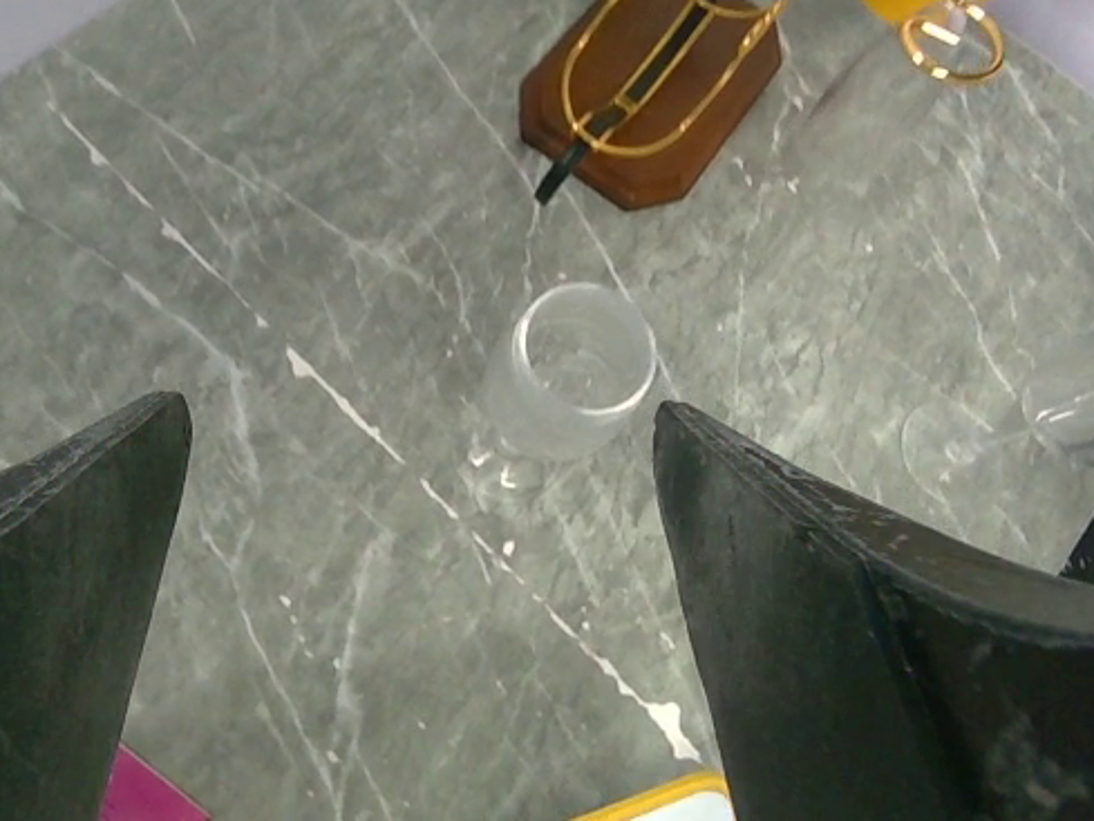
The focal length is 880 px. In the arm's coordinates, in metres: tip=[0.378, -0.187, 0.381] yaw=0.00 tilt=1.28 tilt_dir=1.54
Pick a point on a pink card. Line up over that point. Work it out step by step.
Pink card: pixel (144, 806)
Spot straight below the gripper: (370, 607)
Gap right in the picture ≈ -0.110 m
Gap up in the picture ≈ -0.097 m
Picture right, in the arm's axes = (cos(yaw), sin(yaw)) = (cos(0.00), sin(0.00)) = (1.000, 0.000)
Picture up, in the arm's axes = (-sin(yaw), cos(yaw)) = (0.000, 1.000)
Move = gap right * picture right + gap up * picture up = -0.110 * (1.000, 0.000) + (-0.097) * (0.000, 1.000) = (-0.110, -0.097) m
Goal = tip + move = (0.378, -0.187) + (-0.110, -0.097) = (0.268, -0.284) m
Distance to move = sqrt((-0.110)^2 + (-0.097)^2) = 0.147 m
Lined up before moving (within 0.02 m)? 0.147 >= 0.02, so no
